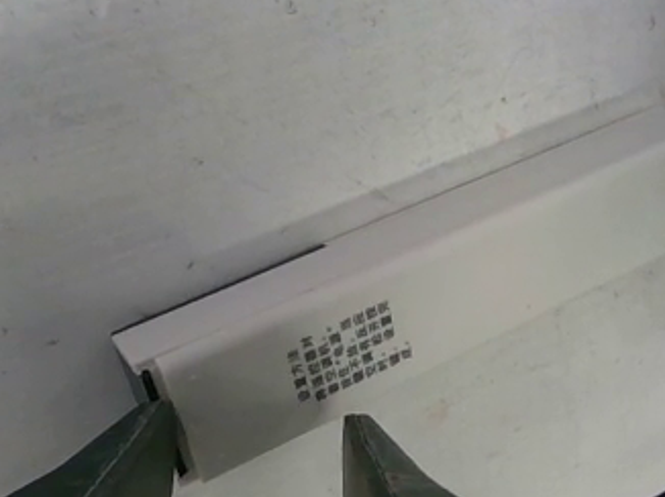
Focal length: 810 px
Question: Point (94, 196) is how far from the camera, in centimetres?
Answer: Close to 15.7 centimetres.

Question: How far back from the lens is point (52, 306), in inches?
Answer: It's roughly 6.2 inches from the lens.

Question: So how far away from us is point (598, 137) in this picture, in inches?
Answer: Roughly 8.0 inches.

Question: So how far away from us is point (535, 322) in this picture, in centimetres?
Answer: About 21.8 centimetres from the camera.

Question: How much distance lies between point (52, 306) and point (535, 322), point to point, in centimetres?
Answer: Around 12.7 centimetres.

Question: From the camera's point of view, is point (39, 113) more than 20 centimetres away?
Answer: No

